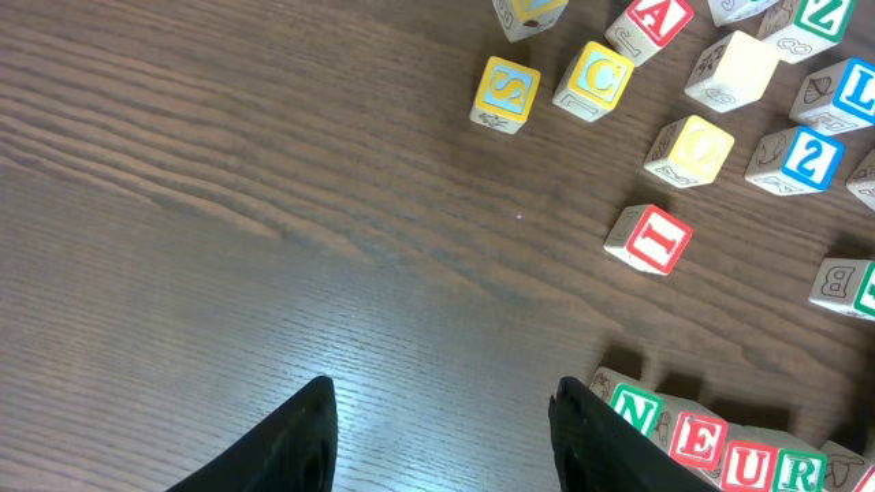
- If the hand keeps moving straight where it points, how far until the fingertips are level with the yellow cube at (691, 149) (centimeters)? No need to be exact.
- 18 cm
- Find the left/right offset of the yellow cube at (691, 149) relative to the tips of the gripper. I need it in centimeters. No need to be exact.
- Right 14 cm
